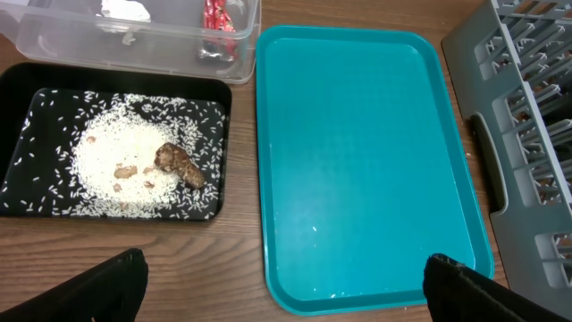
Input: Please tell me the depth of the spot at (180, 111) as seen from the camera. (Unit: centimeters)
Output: 39.5 centimeters.
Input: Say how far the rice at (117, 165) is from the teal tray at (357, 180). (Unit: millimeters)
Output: 312 millimeters.
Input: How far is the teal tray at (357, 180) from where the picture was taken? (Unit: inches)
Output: 15.9 inches.
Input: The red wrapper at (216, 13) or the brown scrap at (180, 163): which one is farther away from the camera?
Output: The red wrapper.
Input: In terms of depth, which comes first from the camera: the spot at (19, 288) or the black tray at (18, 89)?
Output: The spot at (19, 288).
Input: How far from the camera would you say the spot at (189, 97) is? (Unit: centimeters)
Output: 40.2 centimeters.
